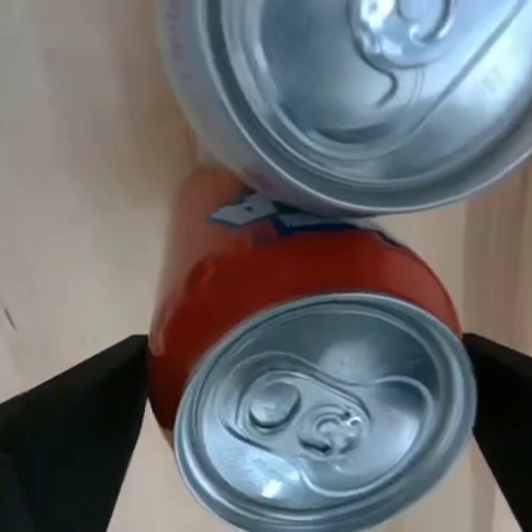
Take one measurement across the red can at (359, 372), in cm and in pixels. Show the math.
Real span ≈ 6.1 cm
Opposite edges: (151, 335), (474, 393)
Span in the image = √((474 − 151)² + (393 − 335)²) = 328 px
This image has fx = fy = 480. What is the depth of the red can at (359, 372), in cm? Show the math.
Depth = focal length × real span / span in the image = 480 × 6.1 / 328 = 8.9 cm
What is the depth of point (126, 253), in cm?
18.8
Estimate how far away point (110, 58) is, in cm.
16.1
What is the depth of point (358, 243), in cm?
8.7
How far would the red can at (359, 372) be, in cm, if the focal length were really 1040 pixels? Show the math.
Depth = focal length × real span / span in the image = 1040 × 6.1 / 328 = 19.3 cm
